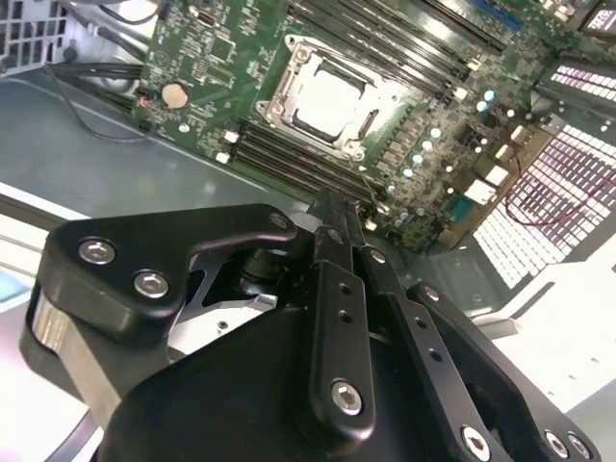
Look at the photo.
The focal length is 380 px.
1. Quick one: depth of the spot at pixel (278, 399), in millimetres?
65 millimetres
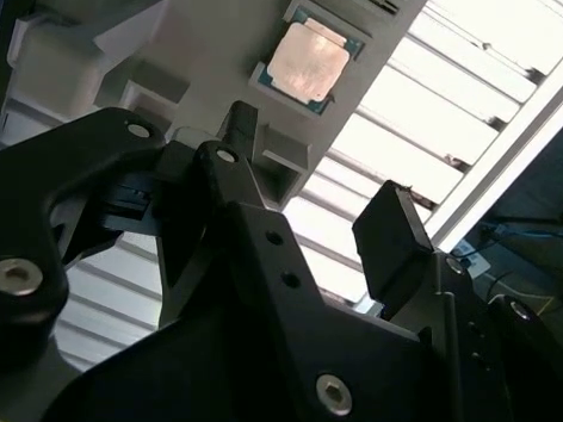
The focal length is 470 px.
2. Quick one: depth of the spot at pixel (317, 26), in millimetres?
285 millimetres
